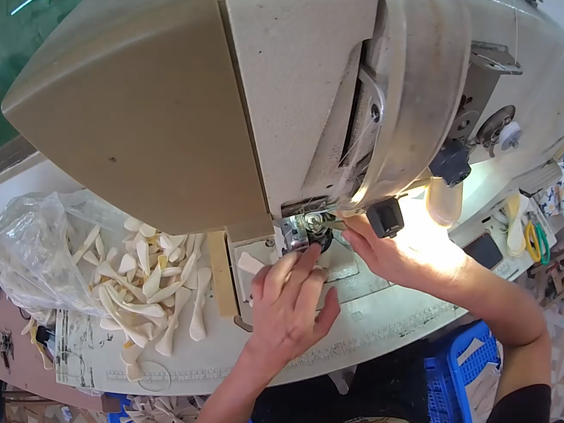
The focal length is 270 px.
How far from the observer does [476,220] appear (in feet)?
1.498

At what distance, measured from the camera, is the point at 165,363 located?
36.3 centimetres

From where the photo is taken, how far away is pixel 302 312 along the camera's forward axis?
9.38 inches

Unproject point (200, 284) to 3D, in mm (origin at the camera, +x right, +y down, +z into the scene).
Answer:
(-139, 129, 435)

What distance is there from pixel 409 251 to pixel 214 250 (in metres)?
0.349

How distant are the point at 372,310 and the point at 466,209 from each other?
0.722 feet

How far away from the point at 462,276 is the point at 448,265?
0.019m

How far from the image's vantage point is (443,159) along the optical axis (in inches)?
4.00

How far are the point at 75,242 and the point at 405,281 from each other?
643 millimetres

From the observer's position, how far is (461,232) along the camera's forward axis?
0.452 m

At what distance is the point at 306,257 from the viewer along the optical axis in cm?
27.2

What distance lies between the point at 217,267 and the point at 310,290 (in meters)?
0.255

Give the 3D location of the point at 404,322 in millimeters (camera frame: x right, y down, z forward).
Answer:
(204, 186, 384)

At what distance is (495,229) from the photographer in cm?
44.5

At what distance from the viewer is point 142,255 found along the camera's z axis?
1.363ft

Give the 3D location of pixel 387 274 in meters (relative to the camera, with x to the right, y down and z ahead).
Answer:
(0.096, 0.058, 0.227)

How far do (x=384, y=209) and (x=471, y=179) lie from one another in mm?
239

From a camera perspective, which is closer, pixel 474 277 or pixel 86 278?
pixel 474 277

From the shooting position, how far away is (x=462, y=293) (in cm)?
19.4
